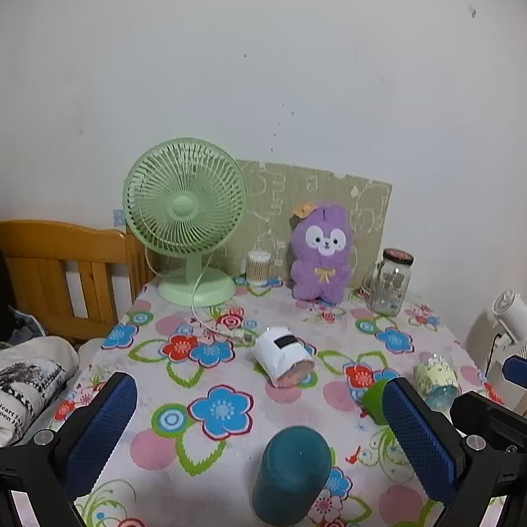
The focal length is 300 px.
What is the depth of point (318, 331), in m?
0.554
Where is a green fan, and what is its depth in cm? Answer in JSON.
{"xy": [185, 234], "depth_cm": 49.3}
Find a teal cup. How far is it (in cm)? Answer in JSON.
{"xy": [289, 474], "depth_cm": 18.4}
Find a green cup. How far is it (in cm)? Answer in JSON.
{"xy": [373, 400], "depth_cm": 35.1}
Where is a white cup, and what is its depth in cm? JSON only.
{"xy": [284, 356], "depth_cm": 38.8}
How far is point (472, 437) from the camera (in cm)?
6.4
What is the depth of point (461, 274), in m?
0.738
